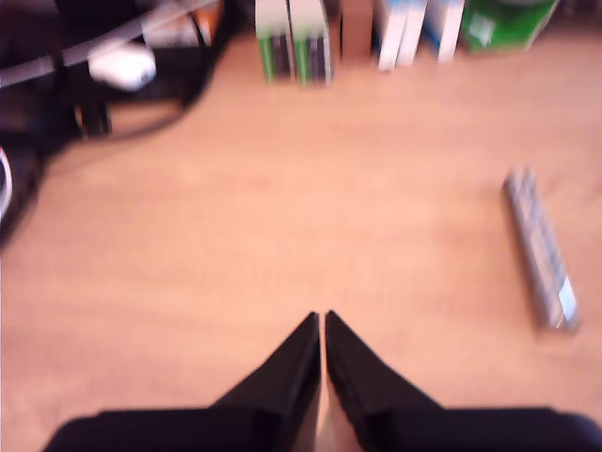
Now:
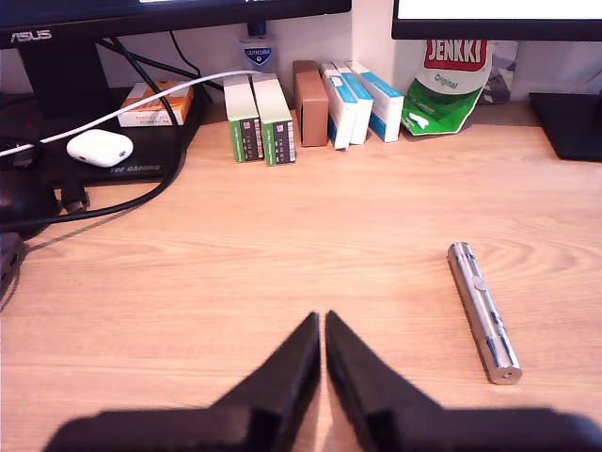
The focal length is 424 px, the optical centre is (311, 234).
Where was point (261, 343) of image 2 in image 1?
[278, 280]
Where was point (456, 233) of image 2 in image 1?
[514, 164]
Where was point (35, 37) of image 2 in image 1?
out of view
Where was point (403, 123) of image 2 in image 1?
[460, 40]
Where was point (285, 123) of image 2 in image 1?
[320, 41]
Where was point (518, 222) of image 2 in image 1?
[593, 152]
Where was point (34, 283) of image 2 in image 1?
[52, 211]
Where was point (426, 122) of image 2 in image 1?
[488, 39]
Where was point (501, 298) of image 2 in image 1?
[565, 239]
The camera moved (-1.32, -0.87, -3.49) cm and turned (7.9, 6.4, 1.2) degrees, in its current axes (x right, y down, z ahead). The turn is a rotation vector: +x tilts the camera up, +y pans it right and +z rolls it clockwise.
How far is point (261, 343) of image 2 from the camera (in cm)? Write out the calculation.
Same point in image 1: (278, 280)
Lens distortion: small
Corrected for the turn = (278, 280) rotated by (-7.9, -6.4, -1.2) degrees = (230, 343)
Disparity in x = 230 - 261 = -31 px
Pixels from centre = 230 - 311 = -81 px
Depth = (focal length * move right - pixels from centre * move ahead) / disparity = (424 * (-1.32) - (-81) * (-3.49)) / (-31) = (-559.68 - 282.69) / (-31) = -842.37 / (-31) = 27.2 cm
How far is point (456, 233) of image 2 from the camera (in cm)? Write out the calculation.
Same point in image 1: (514, 164)
Lens distortion: small
Corrected for the turn = (514, 164) rotated by (-7.9, -6.4, -1.2) degrees = (455, 221)
Disparity in y = 221 - 233 = -12 px
Pixels from centre = 221 - 234 = -13 px
Depth = (focal length * move down - pixels from centre * move ahead) / disparity = (424 * (-0.87) - (-13) * (-3.49)) / (-12) = (-368.88 - 45.37) / (-12) = -414.25 / (-12) = 34.5 cm
